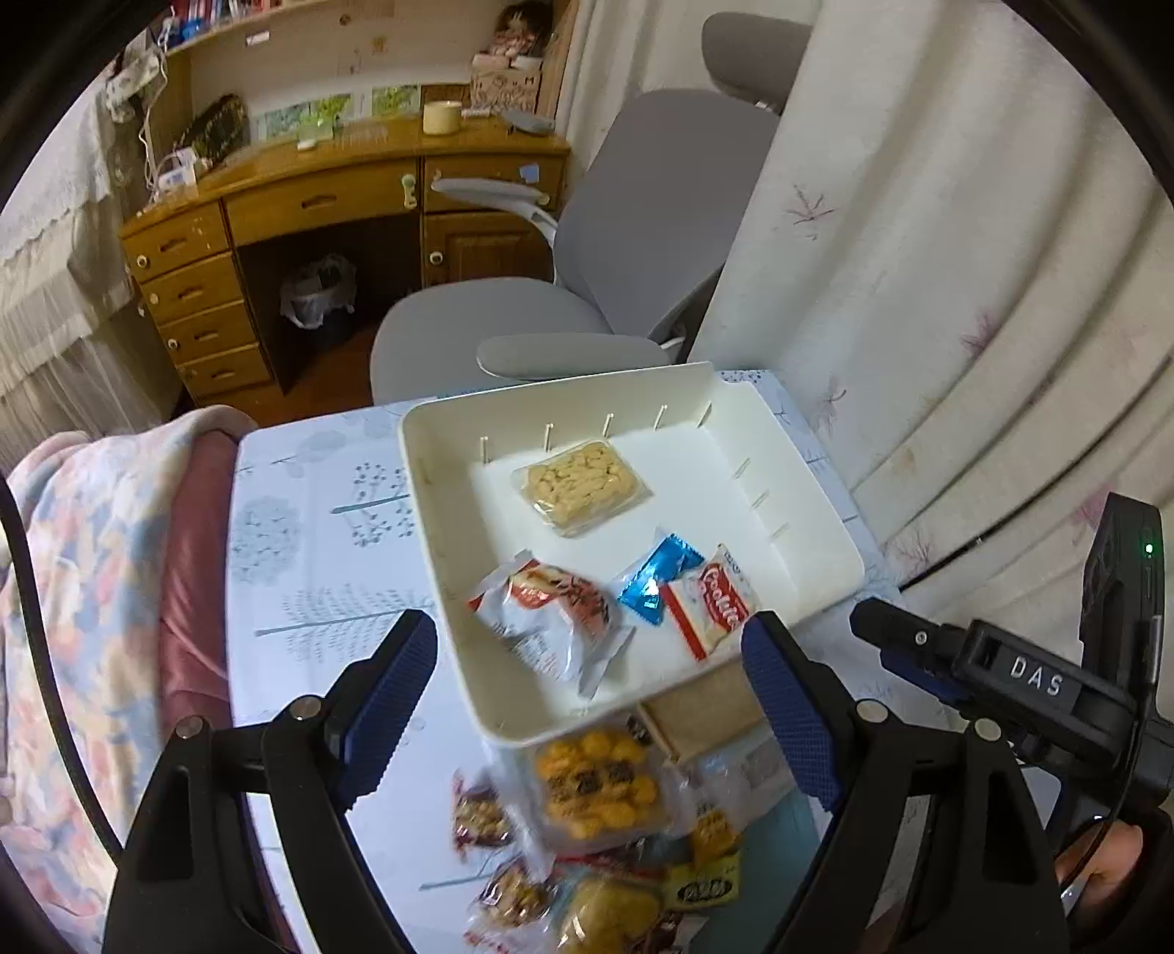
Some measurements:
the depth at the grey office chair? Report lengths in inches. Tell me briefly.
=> Around 32.6 in.
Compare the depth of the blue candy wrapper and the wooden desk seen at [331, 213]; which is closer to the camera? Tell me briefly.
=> The nearer one is the blue candy wrapper.
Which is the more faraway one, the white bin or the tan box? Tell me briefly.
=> It's the white bin.
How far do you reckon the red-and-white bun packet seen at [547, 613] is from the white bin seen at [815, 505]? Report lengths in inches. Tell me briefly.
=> ~9.5 in
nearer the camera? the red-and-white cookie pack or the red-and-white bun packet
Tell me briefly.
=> Going with the red-and-white bun packet.
